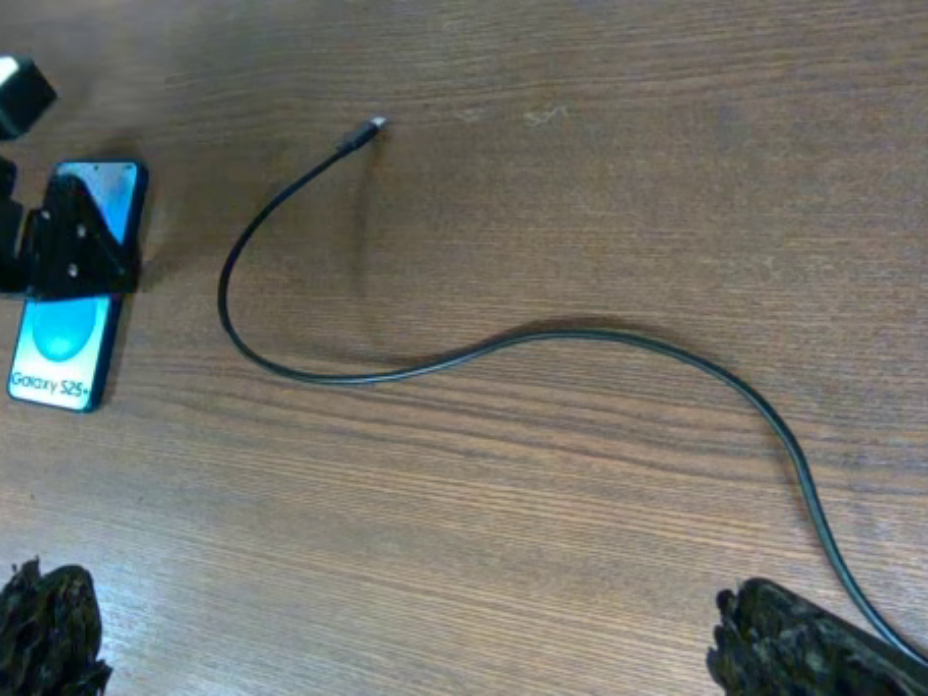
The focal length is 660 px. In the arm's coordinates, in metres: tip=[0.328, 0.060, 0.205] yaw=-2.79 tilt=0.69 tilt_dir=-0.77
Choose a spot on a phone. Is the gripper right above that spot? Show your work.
Phone: at (66, 326)
Going straight down, the gripper lands at: (583, 523)
Error right in the picture ≈ -0.310 m
Error up in the picture ≈ 0.111 m
Picture right, in the arm's axes = (cos(yaw), sin(yaw)) = (cos(-2.79), sin(-2.79)) = (-0.939, -0.344)
Picture up, in the arm's axes = (-sin(yaw), cos(yaw)) = (0.344, -0.939)
Move = error right × picture right + error up × picture up = -0.310 × (-0.939, -0.344) + 0.111 × (0.344, -0.939) = (0.329, 0.002) m
New position = tip + move = (0.328, 0.060) + (0.329, 0.002) = (0.657, 0.062) m
Distance to move = √(0.329² + 0.002²) = 0.329 m
Lined up (within 0.02 m)? 0.329 ≥ 0.02, so no
